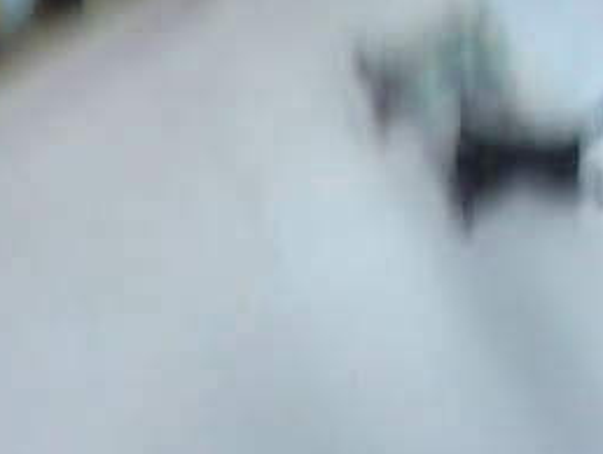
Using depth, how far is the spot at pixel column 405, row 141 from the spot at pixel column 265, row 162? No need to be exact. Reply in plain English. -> 5cm
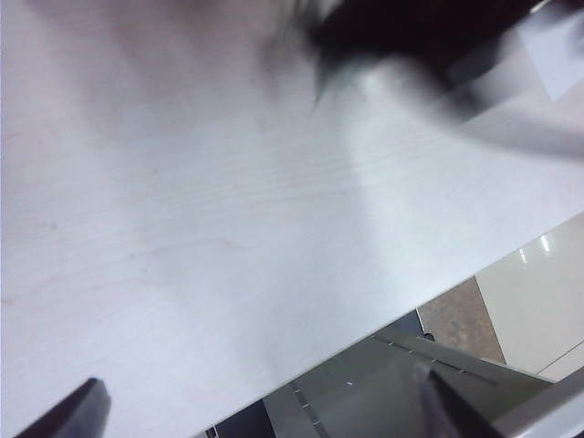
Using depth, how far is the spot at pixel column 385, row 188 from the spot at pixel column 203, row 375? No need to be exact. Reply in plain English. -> 15cm
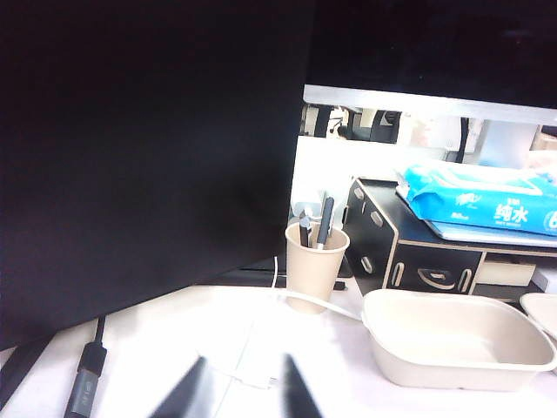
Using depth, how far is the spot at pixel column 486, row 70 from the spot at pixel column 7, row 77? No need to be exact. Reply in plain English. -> 45cm
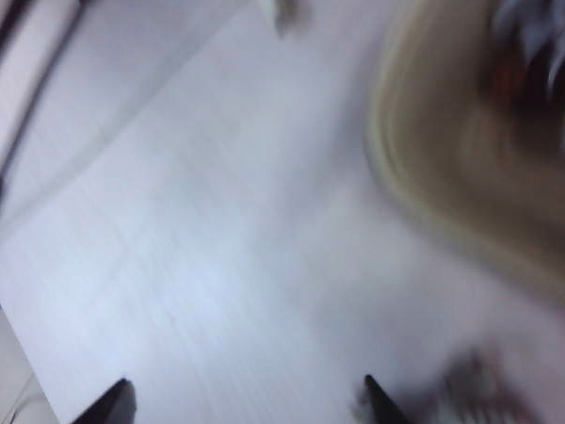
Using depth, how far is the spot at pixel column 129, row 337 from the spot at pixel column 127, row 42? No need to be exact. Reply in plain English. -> 16cm
